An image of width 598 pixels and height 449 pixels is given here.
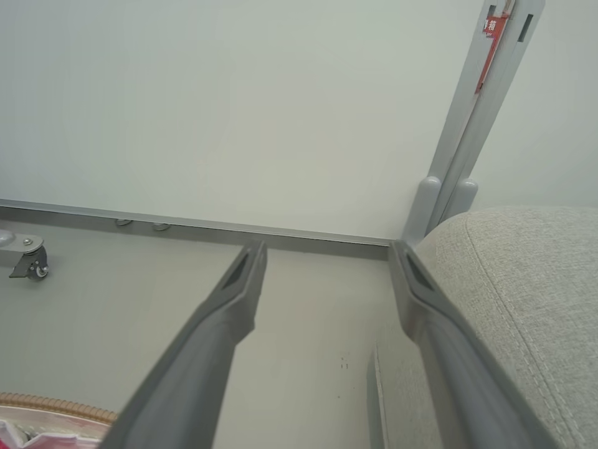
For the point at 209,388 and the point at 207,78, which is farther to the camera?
the point at 207,78

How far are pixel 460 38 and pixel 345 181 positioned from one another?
279mm

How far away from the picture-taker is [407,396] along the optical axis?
26.9 cm

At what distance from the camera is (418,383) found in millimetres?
249

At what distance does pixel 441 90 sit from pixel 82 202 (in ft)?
2.366

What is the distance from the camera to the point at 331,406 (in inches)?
17.77

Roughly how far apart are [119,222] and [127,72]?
1.261 ft

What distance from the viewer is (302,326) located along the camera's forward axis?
55.5 cm

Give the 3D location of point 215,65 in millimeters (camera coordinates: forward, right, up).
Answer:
(468, -127, 243)

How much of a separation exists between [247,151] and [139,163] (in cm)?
21.1

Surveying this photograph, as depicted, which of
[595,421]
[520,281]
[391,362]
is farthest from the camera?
[391,362]

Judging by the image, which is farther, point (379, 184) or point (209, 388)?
point (379, 184)

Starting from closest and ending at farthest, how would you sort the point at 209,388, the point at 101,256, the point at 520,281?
the point at 209,388
the point at 520,281
the point at 101,256

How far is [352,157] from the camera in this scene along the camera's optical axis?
0.536 meters

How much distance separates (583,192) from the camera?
1.746ft

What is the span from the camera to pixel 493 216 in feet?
0.944

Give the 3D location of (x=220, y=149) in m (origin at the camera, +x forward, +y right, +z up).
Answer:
(0.552, -0.138, 0.133)

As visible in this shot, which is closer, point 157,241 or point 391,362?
point 391,362

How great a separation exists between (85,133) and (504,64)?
2.313ft

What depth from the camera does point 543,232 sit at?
247 mm

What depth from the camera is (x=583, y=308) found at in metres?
0.183

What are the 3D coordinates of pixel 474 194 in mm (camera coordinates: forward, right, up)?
(549, 328, 56)

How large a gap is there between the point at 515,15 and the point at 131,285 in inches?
30.66
